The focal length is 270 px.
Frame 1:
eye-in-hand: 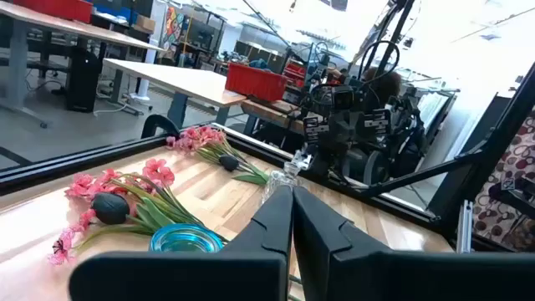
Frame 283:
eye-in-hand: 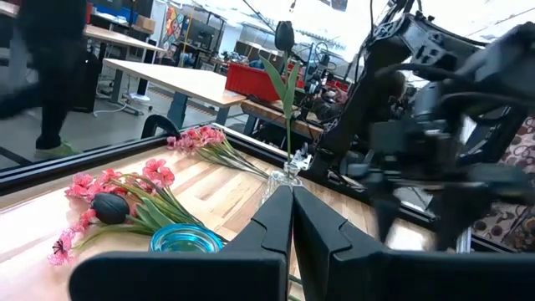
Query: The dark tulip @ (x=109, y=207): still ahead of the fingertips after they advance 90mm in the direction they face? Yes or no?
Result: yes
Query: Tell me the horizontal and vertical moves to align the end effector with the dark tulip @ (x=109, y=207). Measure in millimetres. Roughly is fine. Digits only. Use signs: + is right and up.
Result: [-212, -125]
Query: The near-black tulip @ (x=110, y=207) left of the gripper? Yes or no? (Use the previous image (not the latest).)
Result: yes
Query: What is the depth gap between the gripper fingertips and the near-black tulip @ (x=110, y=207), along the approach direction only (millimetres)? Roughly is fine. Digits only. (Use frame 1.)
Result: 198
